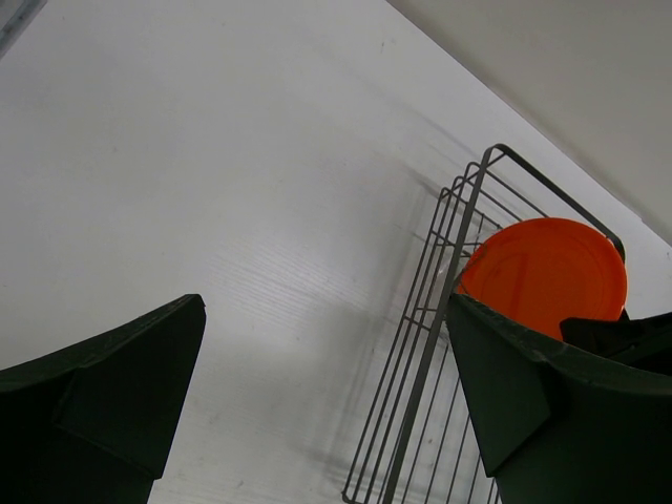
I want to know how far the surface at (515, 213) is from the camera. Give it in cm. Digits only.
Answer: 59.3
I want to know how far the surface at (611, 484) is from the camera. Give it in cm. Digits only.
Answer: 6.5
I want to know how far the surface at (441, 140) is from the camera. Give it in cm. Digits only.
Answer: 54.5
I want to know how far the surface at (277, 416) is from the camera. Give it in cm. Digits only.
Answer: 39.7
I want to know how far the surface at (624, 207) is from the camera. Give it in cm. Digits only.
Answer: 73.2
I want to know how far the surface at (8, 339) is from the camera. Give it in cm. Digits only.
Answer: 30.9
